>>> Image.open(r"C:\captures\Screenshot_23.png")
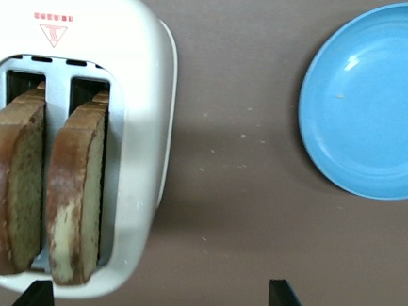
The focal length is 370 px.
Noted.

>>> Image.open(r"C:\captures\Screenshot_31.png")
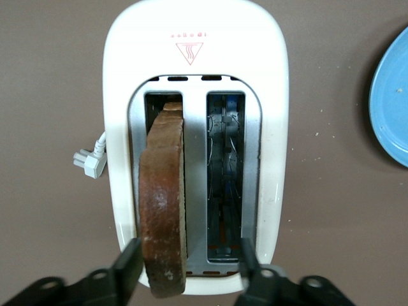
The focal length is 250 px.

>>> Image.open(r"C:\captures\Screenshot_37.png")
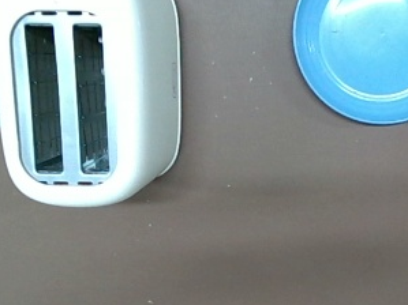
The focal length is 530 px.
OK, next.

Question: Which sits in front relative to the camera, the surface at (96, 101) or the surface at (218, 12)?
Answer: The surface at (96, 101).

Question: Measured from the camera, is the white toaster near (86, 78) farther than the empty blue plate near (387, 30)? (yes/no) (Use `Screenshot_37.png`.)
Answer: No.

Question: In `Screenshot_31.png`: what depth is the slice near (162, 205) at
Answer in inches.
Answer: 4.7 inches.

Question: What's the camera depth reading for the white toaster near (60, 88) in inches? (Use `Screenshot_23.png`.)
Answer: 9.0 inches.

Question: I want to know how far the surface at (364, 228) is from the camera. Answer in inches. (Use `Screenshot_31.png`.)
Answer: 14.0 inches.

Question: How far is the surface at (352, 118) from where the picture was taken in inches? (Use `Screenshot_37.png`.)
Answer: 22.7 inches.

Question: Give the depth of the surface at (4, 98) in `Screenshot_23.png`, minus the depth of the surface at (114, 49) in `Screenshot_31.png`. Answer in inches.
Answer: 2.9 inches.

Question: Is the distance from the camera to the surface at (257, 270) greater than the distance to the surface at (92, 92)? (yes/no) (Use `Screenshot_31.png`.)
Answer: No.

